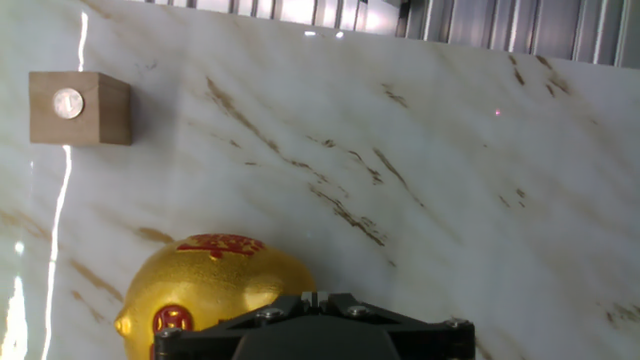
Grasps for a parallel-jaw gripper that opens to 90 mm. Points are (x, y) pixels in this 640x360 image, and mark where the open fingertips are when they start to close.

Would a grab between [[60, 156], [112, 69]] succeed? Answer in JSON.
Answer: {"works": true}

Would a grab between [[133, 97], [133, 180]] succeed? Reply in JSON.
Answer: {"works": false, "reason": "slips"}

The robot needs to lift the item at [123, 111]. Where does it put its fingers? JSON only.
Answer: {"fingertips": [[77, 154], [89, 69]]}

